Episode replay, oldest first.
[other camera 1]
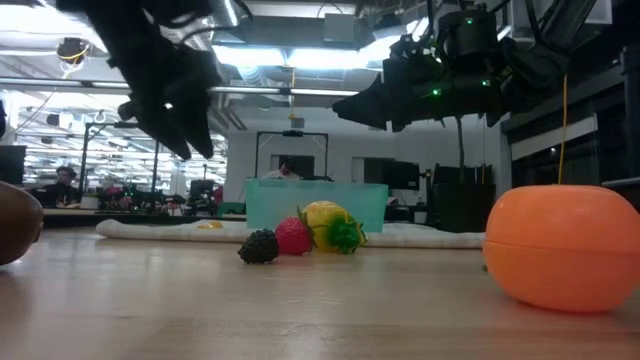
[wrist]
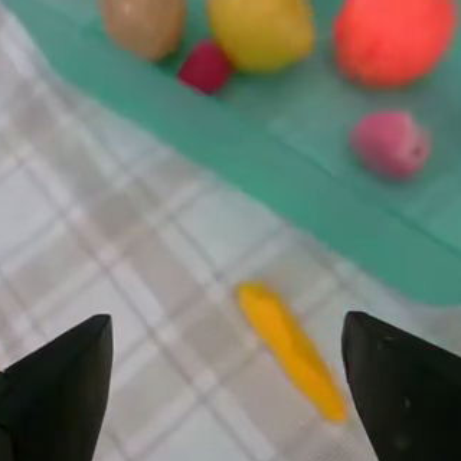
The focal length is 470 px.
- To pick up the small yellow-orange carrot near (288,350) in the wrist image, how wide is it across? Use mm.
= 17
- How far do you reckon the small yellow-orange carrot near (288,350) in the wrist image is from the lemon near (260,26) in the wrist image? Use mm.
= 141
